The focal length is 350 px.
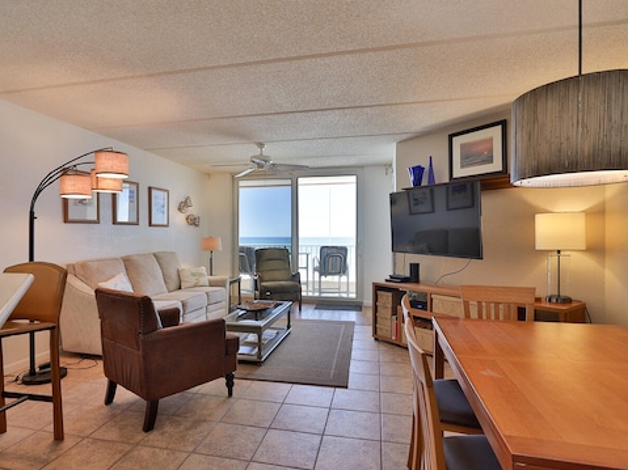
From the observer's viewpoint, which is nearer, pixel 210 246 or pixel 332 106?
pixel 332 106

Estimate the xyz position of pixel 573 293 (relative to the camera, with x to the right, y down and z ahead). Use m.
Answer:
(2.29, 0.53, 3.32)

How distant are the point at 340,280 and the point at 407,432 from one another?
14.8 ft

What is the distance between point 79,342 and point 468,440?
352 cm

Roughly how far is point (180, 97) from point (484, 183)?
9.87 feet

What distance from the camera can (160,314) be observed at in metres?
2.37

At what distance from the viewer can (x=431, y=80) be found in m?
2.86

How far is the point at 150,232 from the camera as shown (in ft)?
16.4

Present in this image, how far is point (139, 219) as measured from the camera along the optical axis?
4770mm

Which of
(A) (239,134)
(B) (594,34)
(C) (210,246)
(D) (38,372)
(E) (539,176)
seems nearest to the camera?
(E) (539,176)

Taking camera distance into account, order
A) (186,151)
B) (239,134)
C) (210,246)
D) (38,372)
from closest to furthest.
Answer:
1. (38,372)
2. (239,134)
3. (186,151)
4. (210,246)

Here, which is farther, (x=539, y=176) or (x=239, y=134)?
(x=239, y=134)

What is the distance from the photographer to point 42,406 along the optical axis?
238cm

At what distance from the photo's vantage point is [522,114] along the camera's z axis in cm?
144

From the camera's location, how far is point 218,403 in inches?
100

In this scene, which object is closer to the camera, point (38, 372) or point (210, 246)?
point (38, 372)

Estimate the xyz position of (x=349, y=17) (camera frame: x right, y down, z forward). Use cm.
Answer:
(19, -121, 200)

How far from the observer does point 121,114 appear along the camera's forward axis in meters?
3.39

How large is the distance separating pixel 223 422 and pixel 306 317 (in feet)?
9.89

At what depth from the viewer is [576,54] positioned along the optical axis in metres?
2.50

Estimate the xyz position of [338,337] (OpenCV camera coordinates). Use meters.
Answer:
(0.28, 1.25, 4.30)

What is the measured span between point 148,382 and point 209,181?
514 cm

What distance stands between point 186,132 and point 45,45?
78.3 inches
